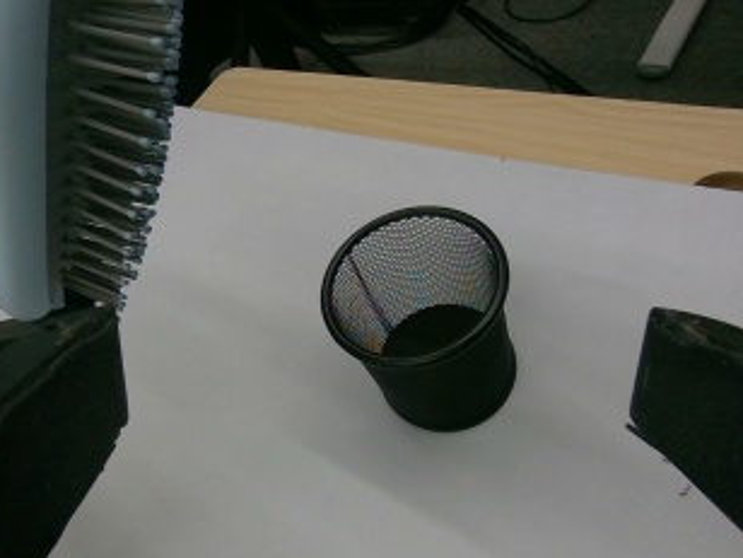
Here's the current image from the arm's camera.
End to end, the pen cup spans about twelve centimetres.
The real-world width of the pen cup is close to eight centimetres.
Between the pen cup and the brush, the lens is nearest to the brush.
